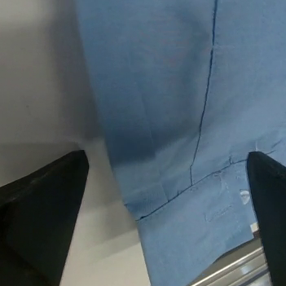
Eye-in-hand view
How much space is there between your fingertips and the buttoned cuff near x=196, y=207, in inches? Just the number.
3

